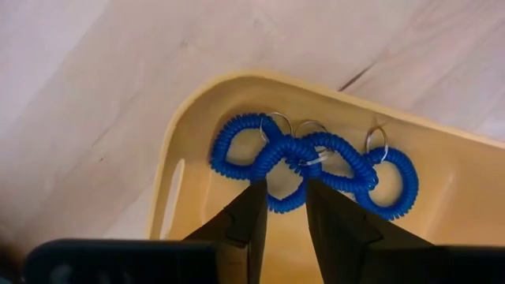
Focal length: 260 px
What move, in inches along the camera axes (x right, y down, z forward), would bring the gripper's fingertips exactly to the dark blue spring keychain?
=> (0.4, -0.7, 2.2)
